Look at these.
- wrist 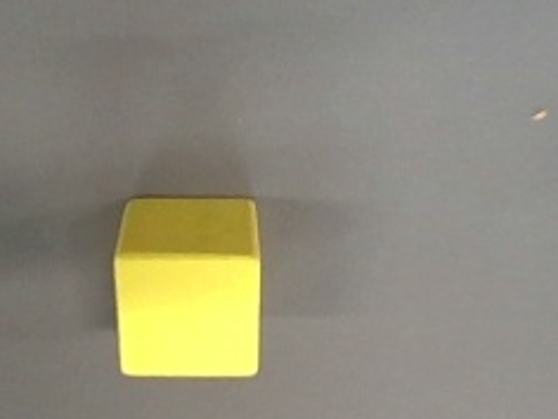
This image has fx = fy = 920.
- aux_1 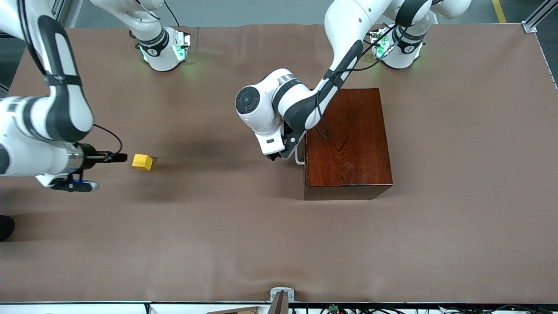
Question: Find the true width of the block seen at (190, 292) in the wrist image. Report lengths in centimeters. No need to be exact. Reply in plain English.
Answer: I'd say 5 centimeters.

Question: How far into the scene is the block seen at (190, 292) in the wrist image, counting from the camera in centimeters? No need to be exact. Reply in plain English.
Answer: Approximately 31 centimeters.

